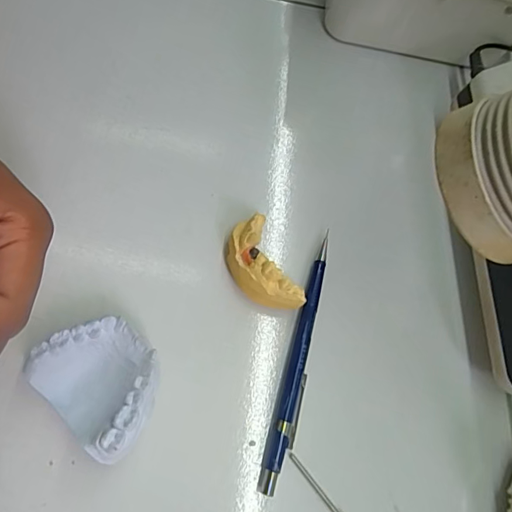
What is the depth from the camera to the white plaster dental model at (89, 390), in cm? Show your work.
Opposite edges: (41, 343), (129, 450)
Physical size across the view ~ 6.8 cm
Apparent size = sqrt((129 - 41)**2 + (450 - 343)**2) = 139 px
Focal length ~ 440 px
Depth = focal length * physical size / apparent size = 440 * 6.8 / 139 = 21.5 cm
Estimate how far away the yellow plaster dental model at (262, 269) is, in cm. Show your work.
Opposite edges: (239, 221), (286, 310)
Physical size across the view ~ 5.5 cm
Apparent size = sqrt((286 - 239)**2 + (310 - 221)**2) = 101 px
Depth = focal length * physical size / apparent size = 440 * 5.5 / 101 = 24.0 cm
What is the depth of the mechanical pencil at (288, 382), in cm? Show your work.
Opposite edges: (327, 240), (264, 494)
Physical size across the view ~ 13.9 cm
Apparent size = sqrt((327 - 264)**2 + (494 - 240)**2) = 262 px
Depth = focal length * physical size / apparent size = 440 * 13.9 / 262 = 23.3 cm
